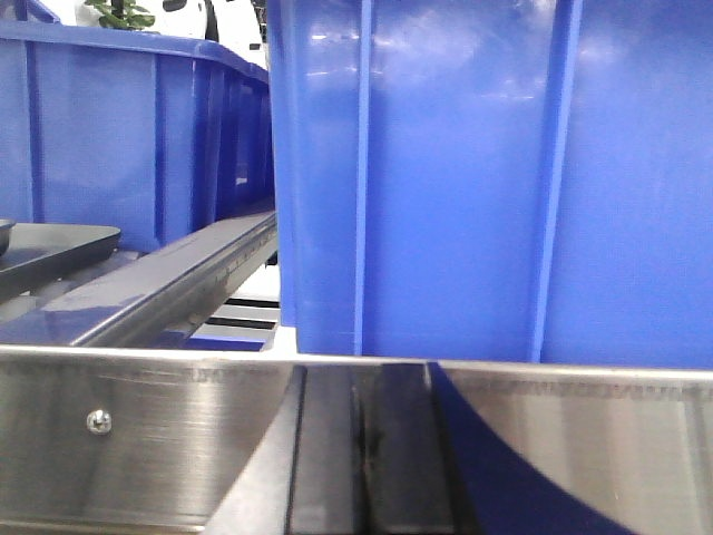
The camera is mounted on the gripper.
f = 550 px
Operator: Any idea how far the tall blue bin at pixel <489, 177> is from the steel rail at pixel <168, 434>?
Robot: 0.152 m
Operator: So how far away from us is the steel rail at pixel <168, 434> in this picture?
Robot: 0.203 m
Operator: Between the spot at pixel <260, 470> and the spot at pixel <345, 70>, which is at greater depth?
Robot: the spot at pixel <345, 70>
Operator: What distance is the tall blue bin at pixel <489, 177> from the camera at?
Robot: 0.208 m
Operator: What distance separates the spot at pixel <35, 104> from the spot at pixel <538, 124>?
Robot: 0.399 m
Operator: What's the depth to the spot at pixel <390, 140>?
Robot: 0.207 m
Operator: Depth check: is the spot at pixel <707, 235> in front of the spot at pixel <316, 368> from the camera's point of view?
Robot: nope
